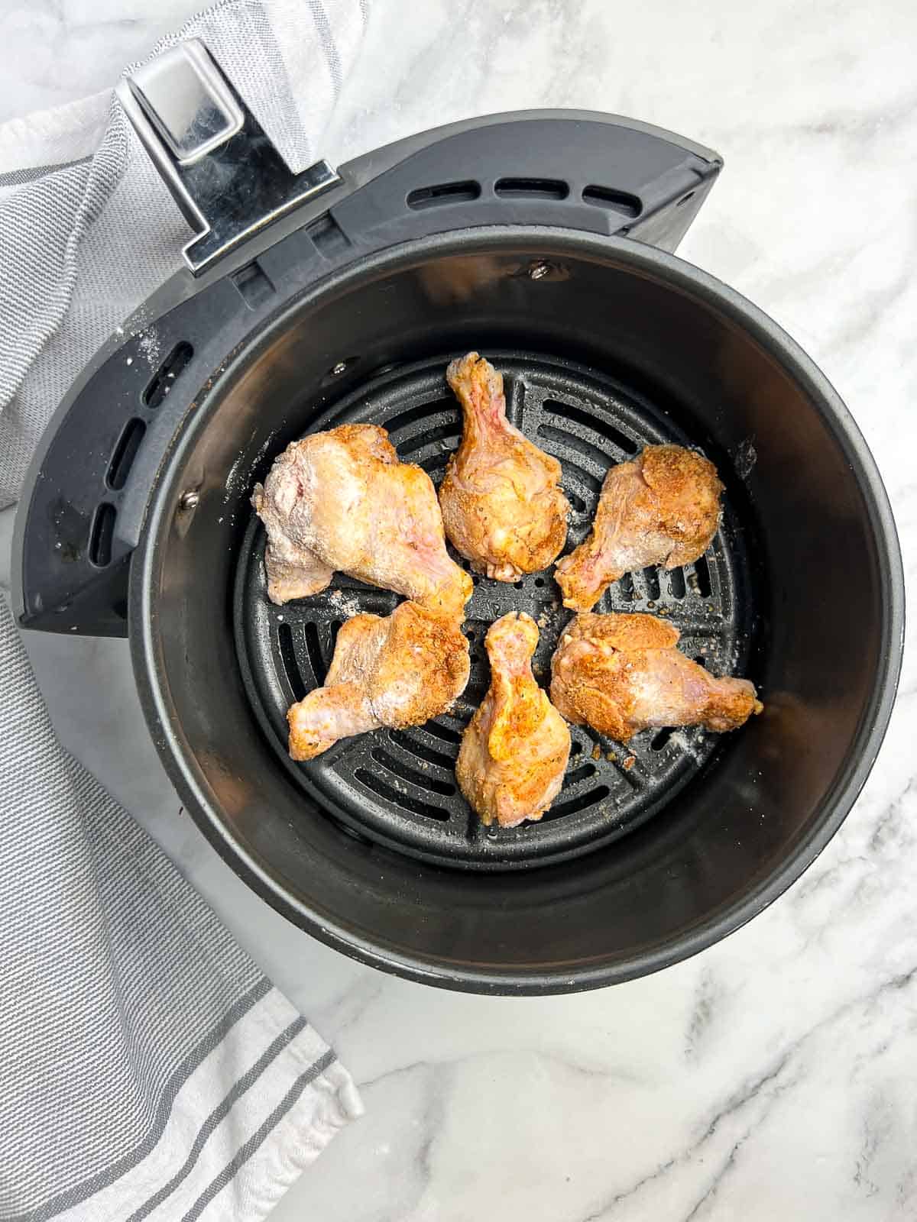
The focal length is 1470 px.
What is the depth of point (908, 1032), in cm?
56.8
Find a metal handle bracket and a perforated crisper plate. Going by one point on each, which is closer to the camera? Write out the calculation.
Metal handle bracket: pixel (212, 153), depth ≈ 43.0 cm
Perforated crisper plate: pixel (426, 755), depth ≈ 53.3 cm
Compare the depths: 43.0 < 53.3
Closer to the camera: metal handle bracket
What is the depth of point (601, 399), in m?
0.535
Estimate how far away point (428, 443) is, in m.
0.535
